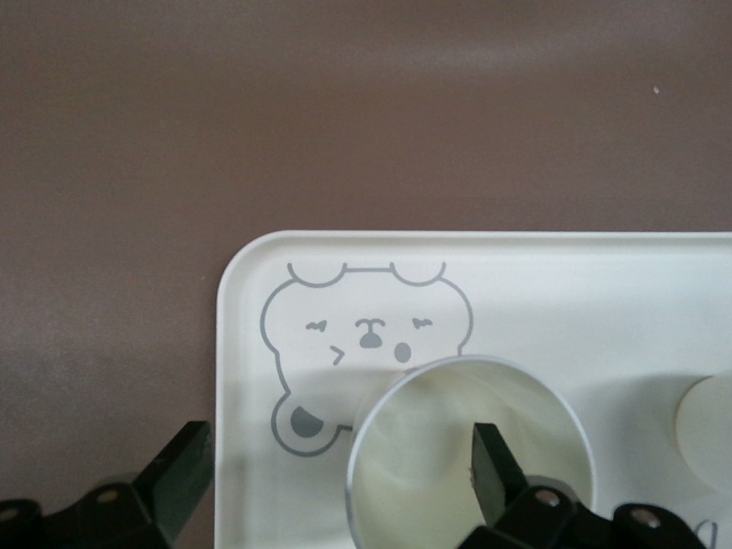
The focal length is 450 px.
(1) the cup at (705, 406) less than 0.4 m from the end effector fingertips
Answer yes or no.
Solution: yes
